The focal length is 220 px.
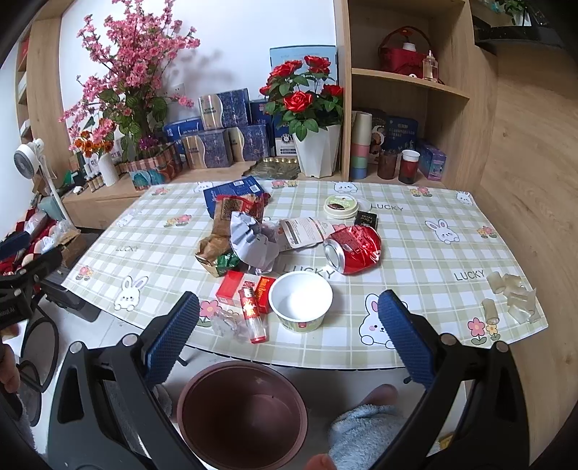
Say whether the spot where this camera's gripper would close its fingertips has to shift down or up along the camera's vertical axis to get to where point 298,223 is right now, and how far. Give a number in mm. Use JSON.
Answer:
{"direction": "up", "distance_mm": 55}

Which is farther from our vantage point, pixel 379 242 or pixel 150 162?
pixel 150 162

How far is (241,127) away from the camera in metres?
0.85

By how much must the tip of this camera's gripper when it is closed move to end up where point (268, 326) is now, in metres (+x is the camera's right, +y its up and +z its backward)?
(-0.032, -0.108, -0.188)

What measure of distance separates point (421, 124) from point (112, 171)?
1685mm

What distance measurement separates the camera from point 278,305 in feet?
1.07

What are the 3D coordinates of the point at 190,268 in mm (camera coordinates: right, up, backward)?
(-203, -74, -420)

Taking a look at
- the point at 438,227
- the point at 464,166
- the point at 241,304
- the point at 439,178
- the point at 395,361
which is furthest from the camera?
the point at 439,178

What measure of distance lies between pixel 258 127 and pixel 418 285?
81.1 cm

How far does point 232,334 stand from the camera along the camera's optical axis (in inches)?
12.08

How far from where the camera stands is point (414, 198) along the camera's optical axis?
590mm

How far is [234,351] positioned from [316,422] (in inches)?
20.53

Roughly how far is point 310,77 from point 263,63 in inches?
14.49

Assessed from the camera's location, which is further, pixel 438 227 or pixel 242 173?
pixel 242 173

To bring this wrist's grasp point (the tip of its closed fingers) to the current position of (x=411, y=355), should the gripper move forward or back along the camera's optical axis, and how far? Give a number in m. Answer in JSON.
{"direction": "back", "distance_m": 0.059}

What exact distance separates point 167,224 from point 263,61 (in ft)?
2.68

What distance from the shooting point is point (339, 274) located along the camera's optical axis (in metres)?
0.39

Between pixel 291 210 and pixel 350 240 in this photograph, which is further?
pixel 291 210

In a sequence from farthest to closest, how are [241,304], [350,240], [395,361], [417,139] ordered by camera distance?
1. [417,139]
2. [350,240]
3. [241,304]
4. [395,361]

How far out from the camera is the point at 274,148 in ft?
3.13

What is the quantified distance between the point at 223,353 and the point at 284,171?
0.68m

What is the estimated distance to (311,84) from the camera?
26.57 inches

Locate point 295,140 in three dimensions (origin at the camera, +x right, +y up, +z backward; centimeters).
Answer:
(1.9, 30.7, -70.5)

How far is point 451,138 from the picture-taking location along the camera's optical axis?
612mm

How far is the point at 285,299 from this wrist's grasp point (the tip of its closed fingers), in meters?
0.23

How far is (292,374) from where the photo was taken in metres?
0.67

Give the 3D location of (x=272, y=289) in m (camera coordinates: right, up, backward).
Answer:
(-0.026, -0.085, -0.320)
